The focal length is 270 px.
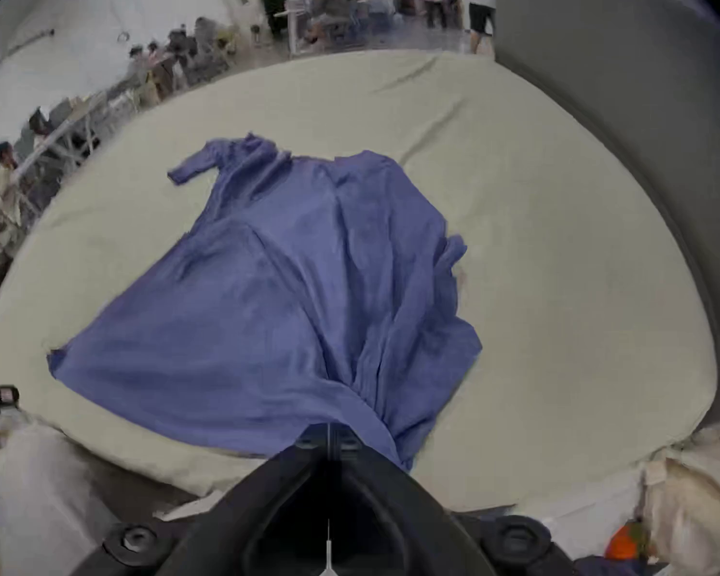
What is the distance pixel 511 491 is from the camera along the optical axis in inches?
6.97

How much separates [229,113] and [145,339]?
26.10 inches

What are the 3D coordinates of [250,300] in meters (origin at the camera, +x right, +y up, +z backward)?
(-0.117, -0.012, -0.275)

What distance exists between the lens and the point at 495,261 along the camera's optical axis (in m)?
0.301

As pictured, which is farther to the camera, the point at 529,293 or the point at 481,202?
the point at 481,202

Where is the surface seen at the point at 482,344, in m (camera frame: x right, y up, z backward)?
(0.122, -0.053, -0.252)

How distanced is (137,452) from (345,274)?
0.998ft

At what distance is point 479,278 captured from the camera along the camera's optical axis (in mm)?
290

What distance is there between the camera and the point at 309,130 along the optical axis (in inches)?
18.94

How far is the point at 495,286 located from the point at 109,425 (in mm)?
487

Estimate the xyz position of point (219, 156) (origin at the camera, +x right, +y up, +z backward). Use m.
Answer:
(-0.260, 0.259, -0.442)

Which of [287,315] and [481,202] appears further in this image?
[481,202]

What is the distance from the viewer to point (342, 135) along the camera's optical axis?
45.8 centimetres

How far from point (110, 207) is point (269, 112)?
0.452 metres

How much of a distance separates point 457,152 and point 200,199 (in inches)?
17.23

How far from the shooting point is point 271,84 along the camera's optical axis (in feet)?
2.390

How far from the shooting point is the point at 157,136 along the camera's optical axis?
637 millimetres

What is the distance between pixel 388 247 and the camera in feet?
0.952

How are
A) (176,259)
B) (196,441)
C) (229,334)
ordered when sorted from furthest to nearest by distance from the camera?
1. (176,259)
2. (229,334)
3. (196,441)

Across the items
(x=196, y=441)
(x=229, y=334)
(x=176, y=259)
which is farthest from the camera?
(x=176, y=259)

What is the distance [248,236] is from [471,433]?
0.328 m

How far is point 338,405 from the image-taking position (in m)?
0.167
